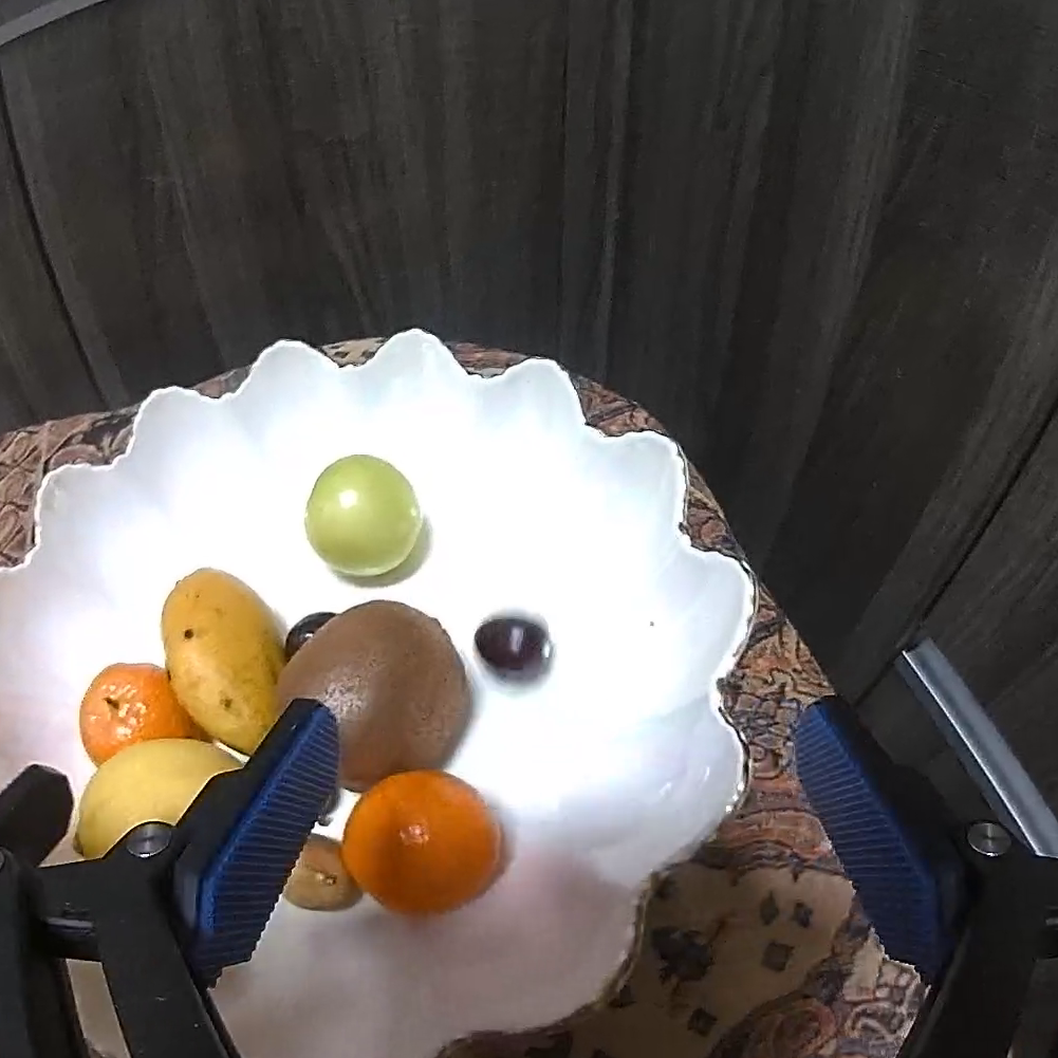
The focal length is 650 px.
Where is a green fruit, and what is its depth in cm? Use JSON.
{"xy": [359, 513], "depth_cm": 23.9}
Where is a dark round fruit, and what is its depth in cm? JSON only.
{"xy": [513, 646], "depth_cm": 21.7}
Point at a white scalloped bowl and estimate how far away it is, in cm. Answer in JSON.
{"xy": [612, 765], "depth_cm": 19.8}
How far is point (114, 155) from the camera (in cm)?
30.5
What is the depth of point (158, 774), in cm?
15.1
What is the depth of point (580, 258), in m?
0.527
